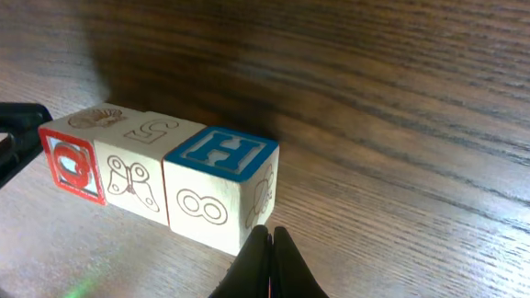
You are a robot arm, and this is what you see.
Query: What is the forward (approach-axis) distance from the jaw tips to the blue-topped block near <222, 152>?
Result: 1.8 centimeters
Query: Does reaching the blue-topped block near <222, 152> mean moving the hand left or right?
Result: left
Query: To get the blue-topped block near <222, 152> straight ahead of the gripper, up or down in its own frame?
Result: up
